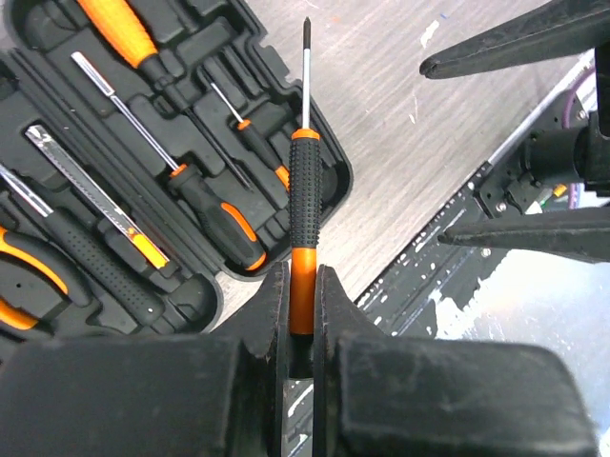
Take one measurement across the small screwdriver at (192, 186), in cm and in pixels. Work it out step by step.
Real span ≈ 19.8 cm
Opposite edges: (77, 52), (260, 265)
Span in pixels = √((260 − 77)² + (265 − 52)²) = 281 px
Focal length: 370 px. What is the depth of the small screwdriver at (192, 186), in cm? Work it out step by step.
Depth = focal length × real span / span in pixels = 370 × 19.8 / 281 = 26.1 cm
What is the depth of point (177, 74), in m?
0.28
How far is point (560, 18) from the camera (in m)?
0.11
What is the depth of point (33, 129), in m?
0.24
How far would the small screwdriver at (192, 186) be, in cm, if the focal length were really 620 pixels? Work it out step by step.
Depth = focal length × real span / span in pixels = 620 × 19.8 / 281 = 43.7 cm
